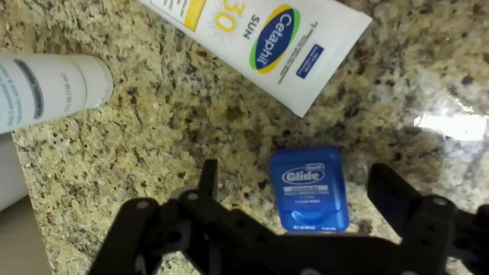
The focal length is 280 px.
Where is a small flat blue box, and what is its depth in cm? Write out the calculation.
Pixel: (310, 190)
Opposite edges: (274, 195), (345, 186)
Size in the image = sqrt((345 - 274)^2 + (195 - 186)^2) = 72 px
Physical size ≈ 4.0 cm
Depth = focal length * physical size / size in the image = 280 * 4.0 / 72 = 15.6 cm
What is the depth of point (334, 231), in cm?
15.9
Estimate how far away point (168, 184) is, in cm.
21.6
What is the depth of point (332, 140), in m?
0.17
